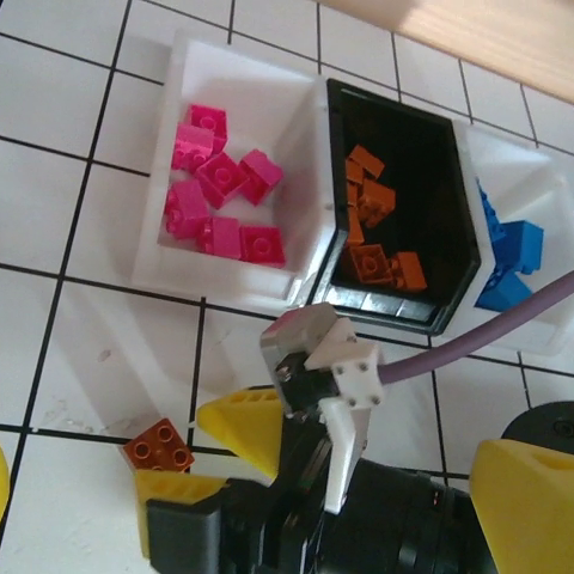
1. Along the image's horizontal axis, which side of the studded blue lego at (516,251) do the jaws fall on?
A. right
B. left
B. left
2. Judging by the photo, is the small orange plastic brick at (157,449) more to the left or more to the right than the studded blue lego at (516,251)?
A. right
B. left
B. left
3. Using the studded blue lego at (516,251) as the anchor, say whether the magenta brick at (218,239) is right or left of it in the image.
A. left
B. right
A. left
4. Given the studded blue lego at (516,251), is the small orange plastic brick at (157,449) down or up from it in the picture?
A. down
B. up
A. down
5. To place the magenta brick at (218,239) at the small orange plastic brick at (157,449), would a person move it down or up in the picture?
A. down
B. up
A. down
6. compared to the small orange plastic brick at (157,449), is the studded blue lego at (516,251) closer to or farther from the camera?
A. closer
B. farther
B. farther
